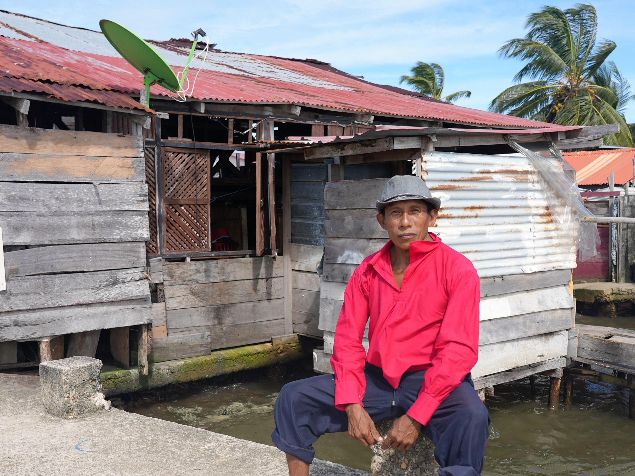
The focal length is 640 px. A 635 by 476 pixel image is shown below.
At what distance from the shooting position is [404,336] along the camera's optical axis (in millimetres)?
3126

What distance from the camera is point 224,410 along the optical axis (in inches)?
324

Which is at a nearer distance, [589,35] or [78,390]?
[78,390]

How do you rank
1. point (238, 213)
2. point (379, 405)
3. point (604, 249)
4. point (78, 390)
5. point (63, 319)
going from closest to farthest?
1. point (379, 405)
2. point (78, 390)
3. point (63, 319)
4. point (238, 213)
5. point (604, 249)

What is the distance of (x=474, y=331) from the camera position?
3.03m

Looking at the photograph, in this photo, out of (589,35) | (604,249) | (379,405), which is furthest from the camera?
(589,35)

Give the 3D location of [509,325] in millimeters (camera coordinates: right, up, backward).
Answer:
(2025, -926, -6664)

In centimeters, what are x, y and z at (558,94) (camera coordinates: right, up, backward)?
(959, 572, -2496)

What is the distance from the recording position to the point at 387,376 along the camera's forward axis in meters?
3.09

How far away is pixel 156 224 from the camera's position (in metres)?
8.27

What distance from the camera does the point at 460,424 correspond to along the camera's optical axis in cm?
274

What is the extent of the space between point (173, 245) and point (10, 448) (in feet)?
14.0

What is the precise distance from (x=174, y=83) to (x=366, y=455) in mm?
4495

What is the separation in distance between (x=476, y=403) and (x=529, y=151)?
4.72 metres

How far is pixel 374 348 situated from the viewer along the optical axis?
3203mm

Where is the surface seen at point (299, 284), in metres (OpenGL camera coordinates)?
(-0.26, -0.67, -9.41)

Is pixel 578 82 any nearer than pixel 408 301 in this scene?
No

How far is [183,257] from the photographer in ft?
28.1

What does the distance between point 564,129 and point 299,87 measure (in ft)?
17.1

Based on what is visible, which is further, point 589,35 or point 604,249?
point 589,35

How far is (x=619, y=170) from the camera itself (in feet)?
74.4

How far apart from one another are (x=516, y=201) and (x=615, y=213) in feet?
25.7

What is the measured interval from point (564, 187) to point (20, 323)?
5939 millimetres
